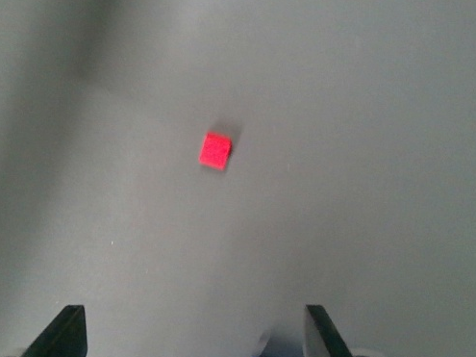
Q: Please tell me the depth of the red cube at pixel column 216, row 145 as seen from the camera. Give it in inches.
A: Roughly 21 in.
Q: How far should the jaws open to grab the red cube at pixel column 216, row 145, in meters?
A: Roughly 0.04 m.
